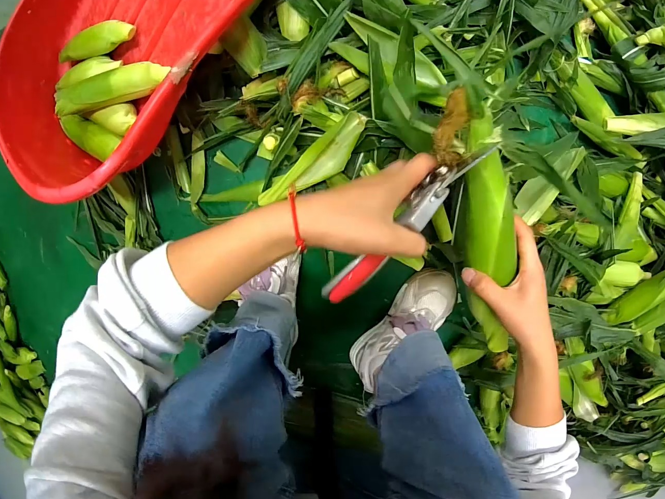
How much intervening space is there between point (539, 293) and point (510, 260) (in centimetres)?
4.7

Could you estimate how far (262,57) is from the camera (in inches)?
14.44

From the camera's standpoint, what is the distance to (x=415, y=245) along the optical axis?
230 mm

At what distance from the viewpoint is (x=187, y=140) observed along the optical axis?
1.521 ft

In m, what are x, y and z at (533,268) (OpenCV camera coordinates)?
(0.193, 0.021, 0.268)

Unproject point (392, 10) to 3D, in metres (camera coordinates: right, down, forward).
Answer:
(0.059, -0.306, 0.323)

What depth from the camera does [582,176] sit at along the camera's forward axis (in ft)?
1.28

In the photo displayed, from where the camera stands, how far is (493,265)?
0.28 metres

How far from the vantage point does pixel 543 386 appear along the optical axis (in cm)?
26.3

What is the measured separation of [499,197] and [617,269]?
0.39 metres

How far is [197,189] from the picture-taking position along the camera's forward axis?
476mm

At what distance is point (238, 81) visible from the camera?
1.360 feet

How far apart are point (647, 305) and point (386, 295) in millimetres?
512

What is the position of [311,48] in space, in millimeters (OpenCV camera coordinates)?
(-39, -246, 342)

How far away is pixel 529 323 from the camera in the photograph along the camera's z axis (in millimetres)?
261

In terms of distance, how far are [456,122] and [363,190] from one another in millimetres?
90
